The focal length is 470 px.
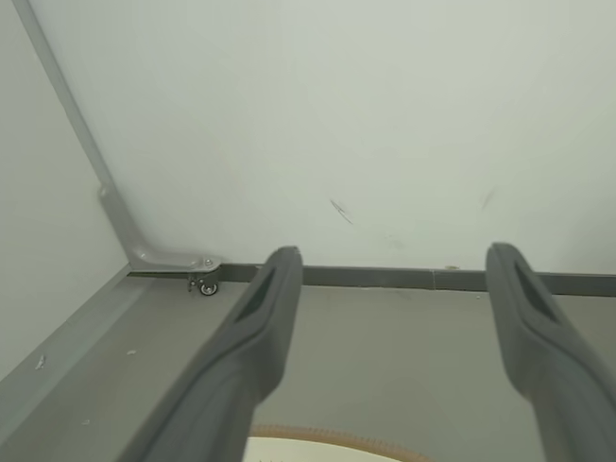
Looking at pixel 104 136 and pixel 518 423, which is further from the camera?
pixel 104 136

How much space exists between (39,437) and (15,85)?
2.051ft

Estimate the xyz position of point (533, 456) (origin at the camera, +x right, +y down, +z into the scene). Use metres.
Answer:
(0.306, 0.307, 0.571)

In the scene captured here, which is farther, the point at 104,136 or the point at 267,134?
the point at 104,136

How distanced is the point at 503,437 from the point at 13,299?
85.6 cm

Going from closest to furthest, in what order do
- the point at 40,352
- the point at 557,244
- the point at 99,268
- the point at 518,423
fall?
1. the point at 518,423
2. the point at 557,244
3. the point at 40,352
4. the point at 99,268

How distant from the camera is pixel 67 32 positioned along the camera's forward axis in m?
0.92

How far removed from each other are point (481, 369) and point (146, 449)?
0.74m

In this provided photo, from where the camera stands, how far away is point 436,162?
777 millimetres

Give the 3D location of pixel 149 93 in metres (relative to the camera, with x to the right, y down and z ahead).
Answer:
(-0.285, -0.249, 0.920)

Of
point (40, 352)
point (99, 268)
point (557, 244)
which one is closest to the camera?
point (557, 244)

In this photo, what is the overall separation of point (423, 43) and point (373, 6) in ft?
0.29

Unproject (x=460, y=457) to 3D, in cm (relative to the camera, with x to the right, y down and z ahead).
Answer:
(21.2, 31.8, 60.0)

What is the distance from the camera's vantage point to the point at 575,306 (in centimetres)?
77.5

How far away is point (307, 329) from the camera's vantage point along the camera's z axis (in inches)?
35.88

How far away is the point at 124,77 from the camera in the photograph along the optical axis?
36.36 inches

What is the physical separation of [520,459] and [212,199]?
74.9 cm

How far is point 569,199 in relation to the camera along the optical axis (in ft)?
2.38

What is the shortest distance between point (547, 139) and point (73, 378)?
0.96 meters

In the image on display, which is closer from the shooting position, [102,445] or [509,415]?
[509,415]

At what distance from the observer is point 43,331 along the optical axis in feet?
3.02

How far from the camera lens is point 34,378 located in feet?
2.93

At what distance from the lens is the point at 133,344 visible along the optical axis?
3.213 ft
